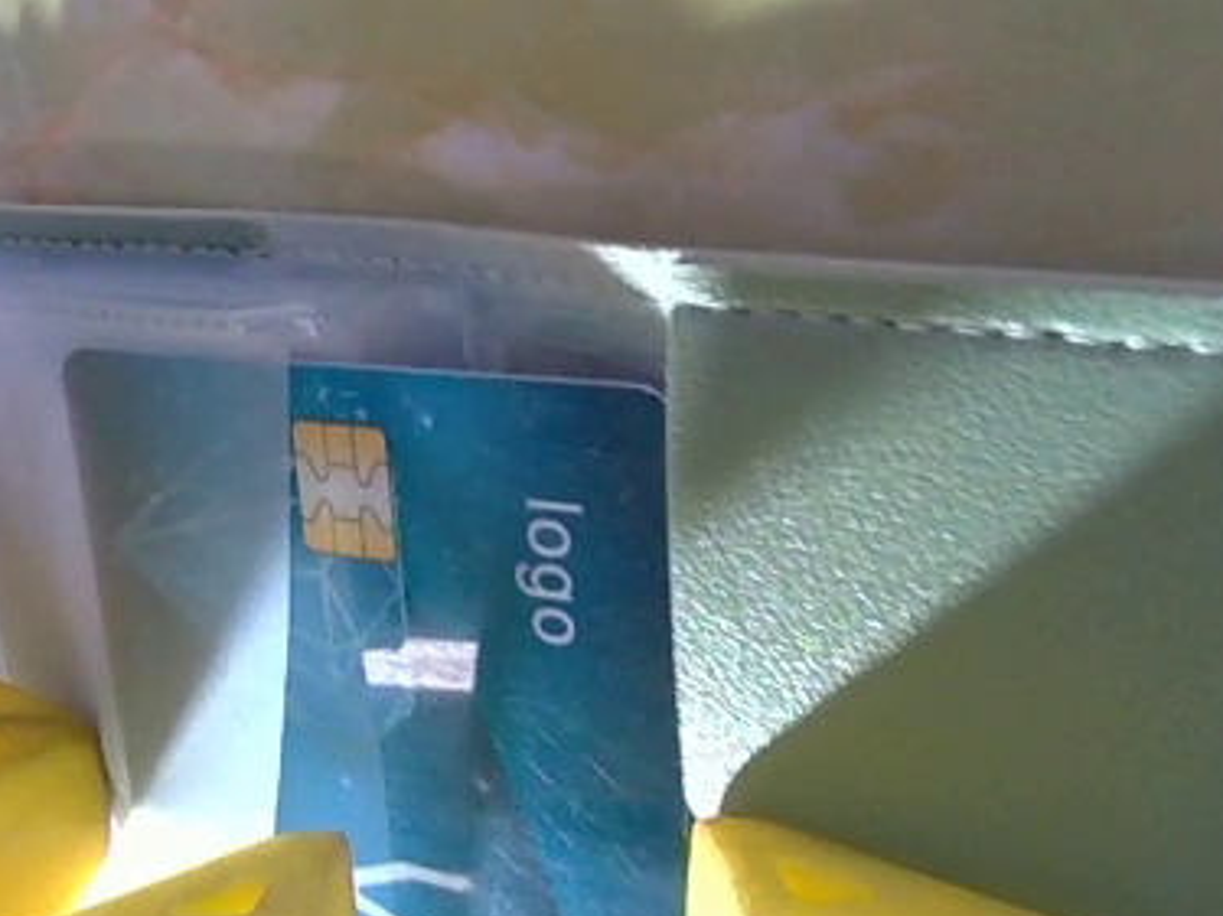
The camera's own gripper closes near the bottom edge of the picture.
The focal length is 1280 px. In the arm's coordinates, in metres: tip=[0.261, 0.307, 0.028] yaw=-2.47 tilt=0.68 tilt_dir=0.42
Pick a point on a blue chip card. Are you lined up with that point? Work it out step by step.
Blue chip card: pixel (477, 568)
Going straight down, the gripper lands at: (575, 842)
Gap right in the picture ≈ -0.007 m
Gap up in the picture ≈ 0.021 m
Picture right, in the arm's axes = (cos(yaw), sin(yaw)) = (cos(-2.47), sin(-2.47)) = (-0.783, -0.622)
Picture up, in the arm's axes = (-sin(yaw), cos(yaw)) = (0.622, -0.783)
Move = gap right × picture right + gap up × picture up = -0.007 × (-0.783, -0.622) + 0.021 × (0.622, -0.783) = (0.019, -0.012) m
Goal = tip + move = (0.261, 0.307) + (0.019, -0.012) = (0.280, 0.295) m
Distance to move = √(0.019² + (-0.012)²) = 0.022 m
Lined up (within 0.02 m)? 0.022 ≥ 0.02, so no
